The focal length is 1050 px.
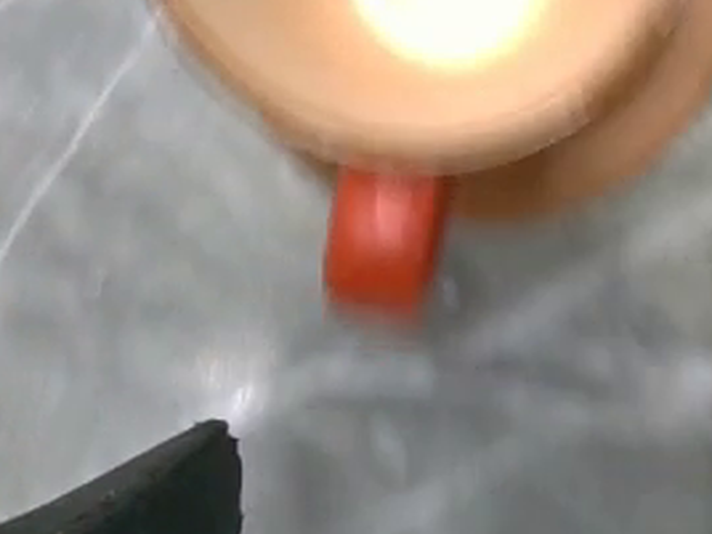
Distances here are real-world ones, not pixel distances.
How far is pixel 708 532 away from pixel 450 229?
0.071 m

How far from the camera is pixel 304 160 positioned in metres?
0.182

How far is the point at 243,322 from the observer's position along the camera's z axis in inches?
7.34

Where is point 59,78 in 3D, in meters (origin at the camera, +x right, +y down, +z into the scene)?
(-0.048, -0.031, 0.187)

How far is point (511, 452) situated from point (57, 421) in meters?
0.079

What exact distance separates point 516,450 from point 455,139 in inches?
3.19

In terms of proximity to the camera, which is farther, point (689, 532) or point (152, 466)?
point (689, 532)

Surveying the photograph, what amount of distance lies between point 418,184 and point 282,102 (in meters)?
0.019

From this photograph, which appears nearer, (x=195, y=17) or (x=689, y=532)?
(x=195, y=17)

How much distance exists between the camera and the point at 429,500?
185 mm

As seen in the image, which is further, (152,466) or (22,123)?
(22,123)

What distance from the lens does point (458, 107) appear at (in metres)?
0.118

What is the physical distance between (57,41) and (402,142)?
0.090 m

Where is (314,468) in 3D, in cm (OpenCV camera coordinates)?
(-0.7, 3.6, 18.7)

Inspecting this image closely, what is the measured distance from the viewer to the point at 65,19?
18.6cm

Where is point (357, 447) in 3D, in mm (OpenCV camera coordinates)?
(0, 32, 186)

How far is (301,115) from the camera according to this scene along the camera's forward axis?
119mm

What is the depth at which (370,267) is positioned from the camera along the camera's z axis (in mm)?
128

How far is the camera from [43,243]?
7.46 inches

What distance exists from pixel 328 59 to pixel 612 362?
0.281 feet

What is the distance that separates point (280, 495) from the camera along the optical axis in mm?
188
